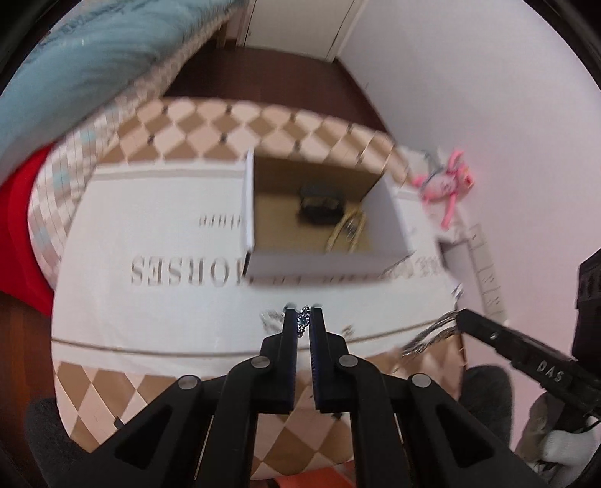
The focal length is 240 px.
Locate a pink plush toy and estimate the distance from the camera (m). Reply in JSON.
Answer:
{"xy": [449, 181], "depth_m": 0.752}

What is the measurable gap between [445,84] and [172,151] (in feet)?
3.796

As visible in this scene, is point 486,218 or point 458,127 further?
point 458,127

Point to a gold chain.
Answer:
(336, 234)

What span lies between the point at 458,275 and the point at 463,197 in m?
0.320

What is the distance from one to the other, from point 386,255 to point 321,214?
0.095 metres

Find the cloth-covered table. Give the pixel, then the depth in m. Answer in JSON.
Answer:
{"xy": [154, 308], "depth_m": 0.201}

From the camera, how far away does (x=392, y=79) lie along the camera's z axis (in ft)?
3.630

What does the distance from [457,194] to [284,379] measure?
3.195ft

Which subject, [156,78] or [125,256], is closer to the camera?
[125,256]

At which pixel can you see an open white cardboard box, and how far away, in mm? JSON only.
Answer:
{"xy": [323, 262], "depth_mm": 228}

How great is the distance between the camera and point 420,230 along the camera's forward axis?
370mm

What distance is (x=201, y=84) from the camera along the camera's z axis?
42.16 inches

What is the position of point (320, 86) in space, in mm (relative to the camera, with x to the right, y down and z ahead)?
(138, -1140, 1418)

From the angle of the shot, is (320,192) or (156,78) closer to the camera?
(320,192)

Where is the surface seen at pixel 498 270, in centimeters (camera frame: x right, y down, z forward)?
(71.4, 8.7, 62.3)

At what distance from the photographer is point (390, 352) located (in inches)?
10.09

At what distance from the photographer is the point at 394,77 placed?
109.0cm

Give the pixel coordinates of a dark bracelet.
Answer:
(321, 202)

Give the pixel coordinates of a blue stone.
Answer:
(302, 320)

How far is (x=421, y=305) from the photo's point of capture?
0.991 ft

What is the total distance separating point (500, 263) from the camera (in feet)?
2.018

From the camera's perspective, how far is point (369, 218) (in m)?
0.321
